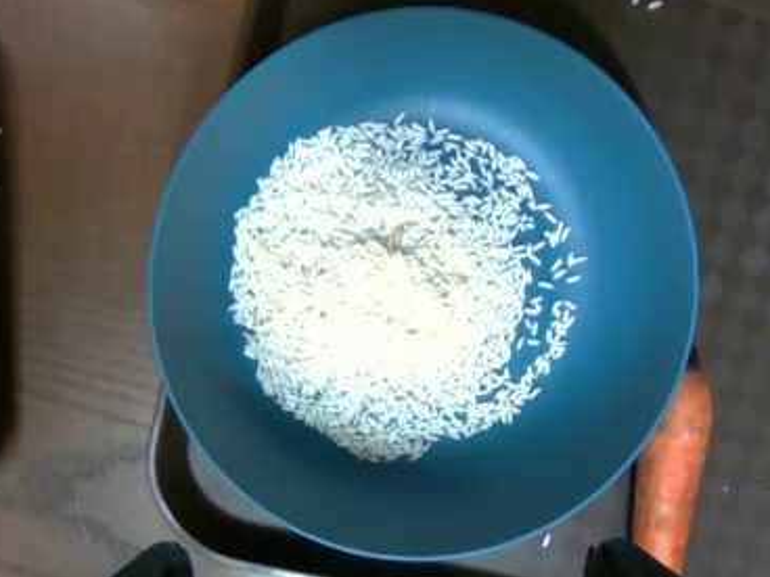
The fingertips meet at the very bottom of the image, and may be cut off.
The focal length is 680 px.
* **forward fingertip travel left to the blue bowl at [459, 65]:** 20.8 centimetres
* **the carrot lateral offset from jaws:** right: 12.0 centimetres
* **gripper line-up move for the black tray at [760, 61]:** right: 15.9 centimetres / up: 5.0 centimetres
* **the blue bowl at [459, 65] left or right of hand:** right
* **depth at the black tray at [760, 61]:** 29.1 centimetres
* **the carrot forward distance from tips along the gripper's axis:** 16.7 centimetres
